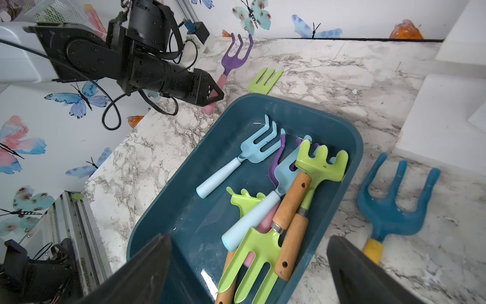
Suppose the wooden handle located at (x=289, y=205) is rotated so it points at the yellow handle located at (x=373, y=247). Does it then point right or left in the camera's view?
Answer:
Right.
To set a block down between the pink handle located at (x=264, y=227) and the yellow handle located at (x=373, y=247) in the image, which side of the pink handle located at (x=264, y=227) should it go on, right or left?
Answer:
Right.
